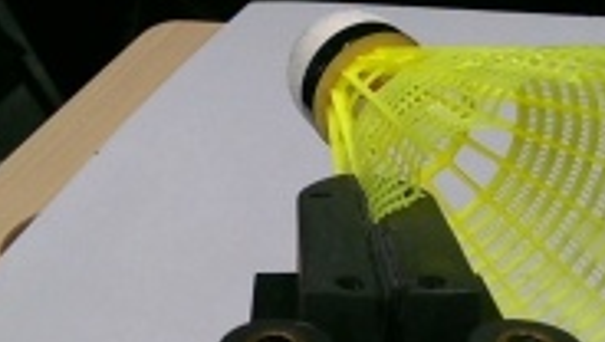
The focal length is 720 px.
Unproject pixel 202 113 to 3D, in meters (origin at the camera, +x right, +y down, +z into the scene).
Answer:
(-0.063, -0.036, 0.455)

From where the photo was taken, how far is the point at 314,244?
9.5 cm

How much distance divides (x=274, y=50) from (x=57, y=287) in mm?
225

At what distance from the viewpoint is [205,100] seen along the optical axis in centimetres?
46.5

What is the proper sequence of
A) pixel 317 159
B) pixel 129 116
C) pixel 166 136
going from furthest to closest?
1. pixel 129 116
2. pixel 166 136
3. pixel 317 159

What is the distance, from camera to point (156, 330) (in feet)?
1.060

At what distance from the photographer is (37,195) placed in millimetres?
457

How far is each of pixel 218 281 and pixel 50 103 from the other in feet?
3.351

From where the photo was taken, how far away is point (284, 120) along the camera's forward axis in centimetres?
43.3

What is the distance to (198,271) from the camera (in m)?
0.348

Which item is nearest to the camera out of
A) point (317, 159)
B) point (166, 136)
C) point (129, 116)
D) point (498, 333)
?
point (498, 333)

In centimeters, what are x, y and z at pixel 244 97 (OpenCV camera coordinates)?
(-3.6, -4.6, 45.9)

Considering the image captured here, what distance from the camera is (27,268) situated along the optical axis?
0.372m

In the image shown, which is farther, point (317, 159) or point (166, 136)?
point (166, 136)

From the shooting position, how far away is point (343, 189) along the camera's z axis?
11.9cm

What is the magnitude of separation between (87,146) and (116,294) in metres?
0.172

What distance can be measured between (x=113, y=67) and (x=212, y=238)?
0.256 meters

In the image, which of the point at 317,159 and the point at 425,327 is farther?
the point at 317,159

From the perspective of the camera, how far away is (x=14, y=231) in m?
0.434

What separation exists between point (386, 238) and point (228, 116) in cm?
35.5

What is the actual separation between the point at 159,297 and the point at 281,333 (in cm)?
27.4

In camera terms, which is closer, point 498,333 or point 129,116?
point 498,333

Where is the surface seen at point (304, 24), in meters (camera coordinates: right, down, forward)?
(0.001, -0.103, 0.517)
